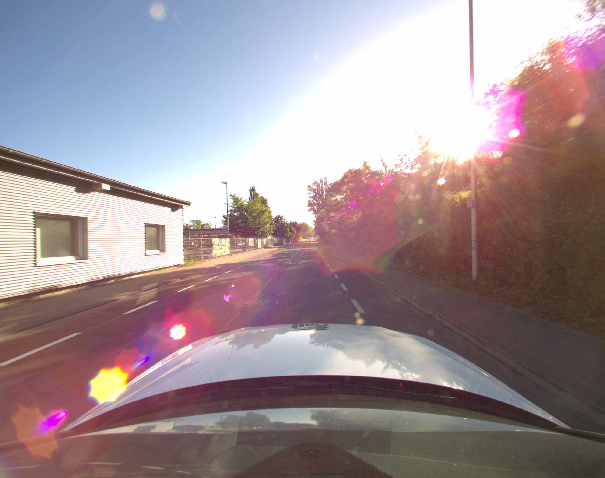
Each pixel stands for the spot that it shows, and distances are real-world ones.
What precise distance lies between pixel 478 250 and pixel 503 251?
732mm

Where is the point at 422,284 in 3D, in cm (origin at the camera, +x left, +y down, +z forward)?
(-348, 139, 684)

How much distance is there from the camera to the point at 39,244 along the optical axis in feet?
20.7

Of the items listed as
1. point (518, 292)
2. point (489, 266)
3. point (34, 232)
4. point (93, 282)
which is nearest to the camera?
point (518, 292)

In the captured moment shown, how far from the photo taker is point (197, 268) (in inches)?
499

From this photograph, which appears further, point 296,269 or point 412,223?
point 296,269

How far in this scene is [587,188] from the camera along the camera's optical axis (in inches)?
149

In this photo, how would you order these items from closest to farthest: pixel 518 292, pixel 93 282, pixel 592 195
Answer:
pixel 592 195, pixel 518 292, pixel 93 282

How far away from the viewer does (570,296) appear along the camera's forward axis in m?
3.86

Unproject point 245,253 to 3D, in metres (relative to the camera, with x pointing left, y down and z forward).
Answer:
(6.34, 1.66, 23.47)

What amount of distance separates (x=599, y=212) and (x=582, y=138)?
1.22 meters

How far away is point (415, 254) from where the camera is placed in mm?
9053

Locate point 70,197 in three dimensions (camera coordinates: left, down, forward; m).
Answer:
(7.48, -1.26, 7.16)

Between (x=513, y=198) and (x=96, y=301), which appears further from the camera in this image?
(x=96, y=301)

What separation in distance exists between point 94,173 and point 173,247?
220 inches

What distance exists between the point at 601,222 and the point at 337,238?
31.4 meters

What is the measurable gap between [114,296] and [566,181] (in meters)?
11.1

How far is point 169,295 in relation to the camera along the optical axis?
20.7 feet

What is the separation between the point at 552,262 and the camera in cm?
425

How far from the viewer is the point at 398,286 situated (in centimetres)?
684

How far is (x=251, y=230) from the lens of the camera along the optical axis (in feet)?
94.5

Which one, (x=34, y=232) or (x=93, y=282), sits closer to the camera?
(x=34, y=232)

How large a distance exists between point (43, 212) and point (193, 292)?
4777 millimetres
